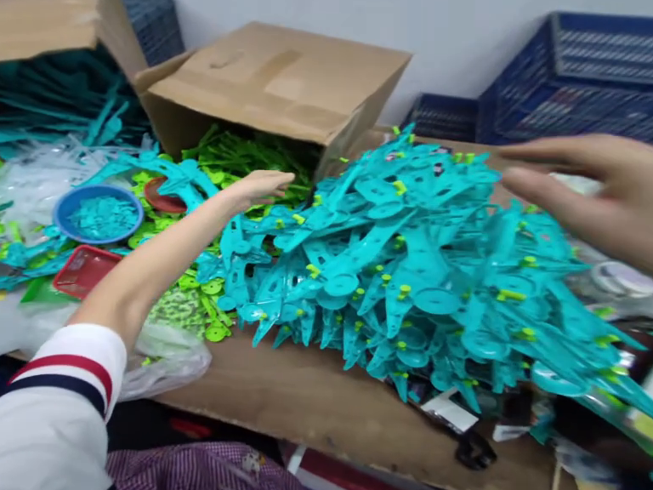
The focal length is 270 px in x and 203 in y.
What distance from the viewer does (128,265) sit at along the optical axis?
0.232 meters

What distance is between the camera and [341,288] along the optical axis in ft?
1.162

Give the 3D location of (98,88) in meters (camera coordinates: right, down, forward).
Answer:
(-0.684, -0.642, 0.683)

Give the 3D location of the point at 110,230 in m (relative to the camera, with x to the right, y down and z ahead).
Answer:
(-0.524, -0.052, 0.543)

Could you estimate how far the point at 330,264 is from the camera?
397 millimetres

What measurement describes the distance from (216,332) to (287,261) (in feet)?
0.917

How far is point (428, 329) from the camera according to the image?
1.551ft

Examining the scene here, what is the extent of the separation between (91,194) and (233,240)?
392mm

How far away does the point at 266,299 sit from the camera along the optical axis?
49.5 centimetres

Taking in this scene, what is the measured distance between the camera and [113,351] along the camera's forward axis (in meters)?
0.174

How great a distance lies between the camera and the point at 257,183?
364 millimetres

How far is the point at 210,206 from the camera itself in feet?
1.023

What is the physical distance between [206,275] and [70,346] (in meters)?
0.408

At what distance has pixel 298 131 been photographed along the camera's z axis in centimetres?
47.9

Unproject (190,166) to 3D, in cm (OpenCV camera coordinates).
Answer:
(-33.7, -26.4, 61.7)

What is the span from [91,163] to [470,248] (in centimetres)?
93.0

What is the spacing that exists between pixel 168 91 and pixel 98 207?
0.375 meters
